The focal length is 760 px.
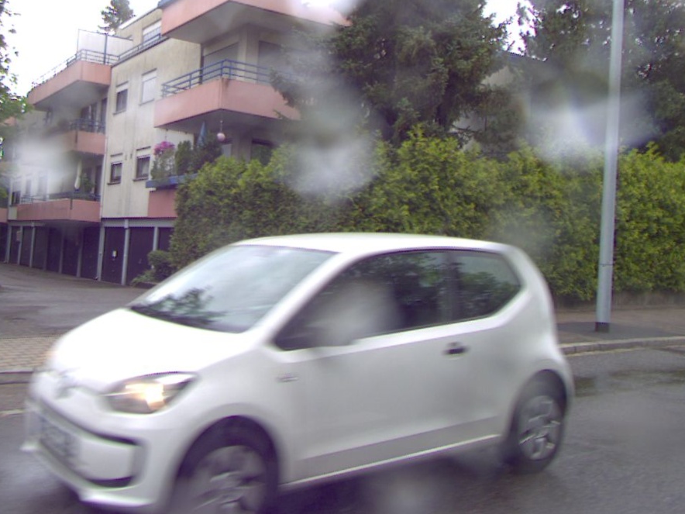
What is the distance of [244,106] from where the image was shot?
20122mm

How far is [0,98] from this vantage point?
15.5 m

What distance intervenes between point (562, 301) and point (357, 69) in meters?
10.4

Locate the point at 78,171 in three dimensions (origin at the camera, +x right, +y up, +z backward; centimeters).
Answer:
(-1220, 379, -3377)

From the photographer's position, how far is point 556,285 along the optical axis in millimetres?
5413

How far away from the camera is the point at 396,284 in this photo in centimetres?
462

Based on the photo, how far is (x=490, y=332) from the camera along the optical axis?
4950 mm

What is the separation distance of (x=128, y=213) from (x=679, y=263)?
17.9 meters

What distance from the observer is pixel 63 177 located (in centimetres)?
3342

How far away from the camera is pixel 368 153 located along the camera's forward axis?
13.2 meters

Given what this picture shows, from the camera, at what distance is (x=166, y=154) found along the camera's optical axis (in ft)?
71.3

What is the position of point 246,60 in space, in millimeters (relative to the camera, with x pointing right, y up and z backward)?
(-2734, 5346, -21379)

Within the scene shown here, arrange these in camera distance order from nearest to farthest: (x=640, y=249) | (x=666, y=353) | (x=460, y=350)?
(x=460, y=350) < (x=666, y=353) < (x=640, y=249)

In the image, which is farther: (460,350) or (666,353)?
(666,353)

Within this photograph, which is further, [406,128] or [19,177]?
[19,177]

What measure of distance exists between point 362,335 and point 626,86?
22.4m

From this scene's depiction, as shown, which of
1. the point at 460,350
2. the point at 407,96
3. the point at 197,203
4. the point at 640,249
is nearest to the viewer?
the point at 460,350

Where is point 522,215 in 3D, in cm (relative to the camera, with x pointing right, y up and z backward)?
(319, 75, -1482)

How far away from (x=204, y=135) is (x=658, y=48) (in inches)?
549

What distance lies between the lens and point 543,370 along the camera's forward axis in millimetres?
5286

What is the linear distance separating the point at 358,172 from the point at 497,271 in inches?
306

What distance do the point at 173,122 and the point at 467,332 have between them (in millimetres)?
19621

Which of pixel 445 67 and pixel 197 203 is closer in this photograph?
pixel 445 67
